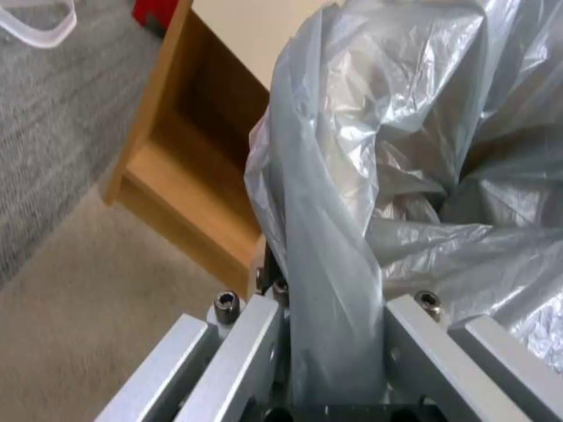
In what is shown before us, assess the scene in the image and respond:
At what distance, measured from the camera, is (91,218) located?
1.376 feet

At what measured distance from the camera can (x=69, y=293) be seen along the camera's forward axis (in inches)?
14.03

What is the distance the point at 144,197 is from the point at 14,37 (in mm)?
314

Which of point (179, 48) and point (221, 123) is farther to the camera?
point (221, 123)

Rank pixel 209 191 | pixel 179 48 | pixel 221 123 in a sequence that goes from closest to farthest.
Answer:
pixel 179 48 → pixel 209 191 → pixel 221 123

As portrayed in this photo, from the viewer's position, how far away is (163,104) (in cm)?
43.8

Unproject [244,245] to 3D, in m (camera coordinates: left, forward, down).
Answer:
(0.066, 0.513, 0.046)

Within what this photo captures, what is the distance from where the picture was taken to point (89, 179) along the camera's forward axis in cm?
44.8

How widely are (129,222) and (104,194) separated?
51 millimetres

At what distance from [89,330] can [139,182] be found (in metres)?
0.16

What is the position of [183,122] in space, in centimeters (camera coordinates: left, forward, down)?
(19.3, 56.0, -13.0)

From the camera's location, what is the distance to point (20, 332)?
0.31m

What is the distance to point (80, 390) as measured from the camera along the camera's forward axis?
0.32 m

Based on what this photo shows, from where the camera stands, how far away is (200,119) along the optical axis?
0.61 m

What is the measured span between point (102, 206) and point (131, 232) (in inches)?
1.99

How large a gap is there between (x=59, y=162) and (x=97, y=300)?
0.590 ft

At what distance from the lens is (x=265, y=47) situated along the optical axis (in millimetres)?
317

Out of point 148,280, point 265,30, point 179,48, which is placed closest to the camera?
point 265,30

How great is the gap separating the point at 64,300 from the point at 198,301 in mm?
182

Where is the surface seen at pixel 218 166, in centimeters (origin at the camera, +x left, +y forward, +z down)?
(12.7, 57.2, -6.7)

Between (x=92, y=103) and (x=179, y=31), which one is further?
(x=92, y=103)

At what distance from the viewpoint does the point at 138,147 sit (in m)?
0.43

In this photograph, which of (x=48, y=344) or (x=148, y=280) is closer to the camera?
(x=48, y=344)
